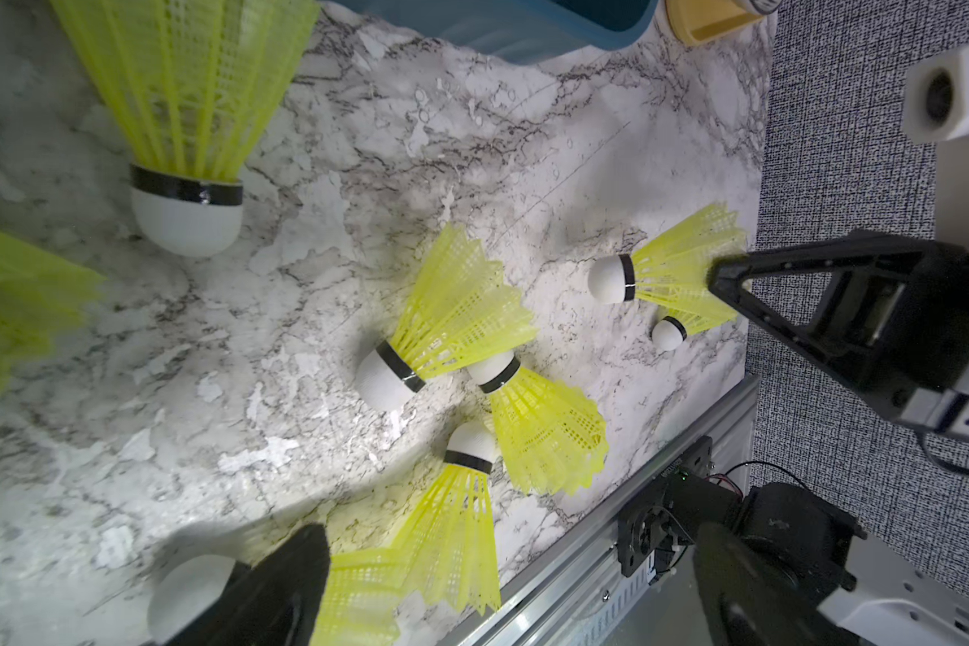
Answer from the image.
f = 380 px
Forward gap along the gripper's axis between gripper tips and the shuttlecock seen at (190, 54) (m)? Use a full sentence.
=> Moving straight along its axis, the tool tip reaches the level of the shuttlecock seen at (190, 54) after 0.047 metres.
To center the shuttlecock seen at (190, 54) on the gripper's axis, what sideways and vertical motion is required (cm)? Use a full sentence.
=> It's 7.6 centimetres to the left and 10.2 centimetres up in the gripper's frame.
